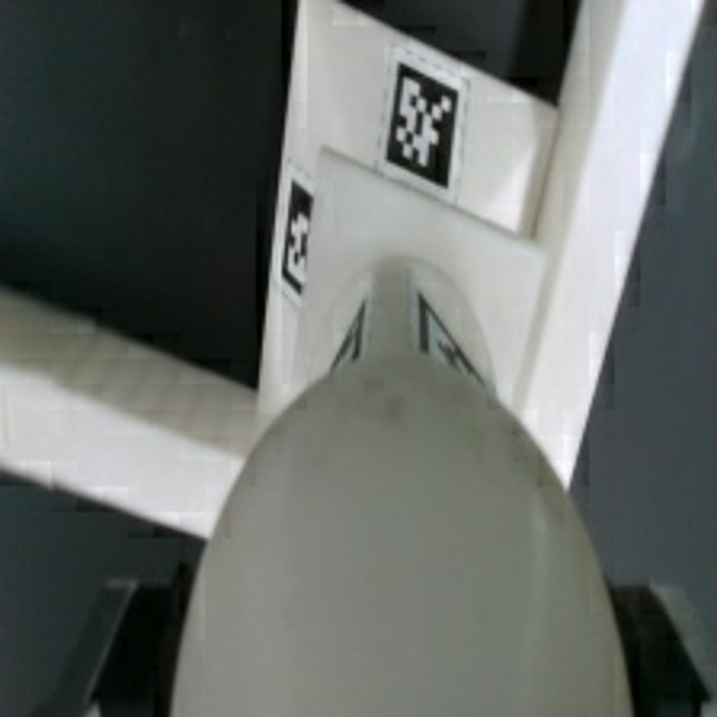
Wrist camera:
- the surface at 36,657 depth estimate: 23.4 centimetres
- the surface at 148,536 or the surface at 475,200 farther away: The surface at 148,536
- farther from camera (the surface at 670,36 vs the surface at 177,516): The surface at 177,516
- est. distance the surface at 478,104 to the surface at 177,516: 13.0 centimetres
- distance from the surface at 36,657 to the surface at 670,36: 28.5 centimetres
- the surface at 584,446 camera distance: 20.2 centimetres
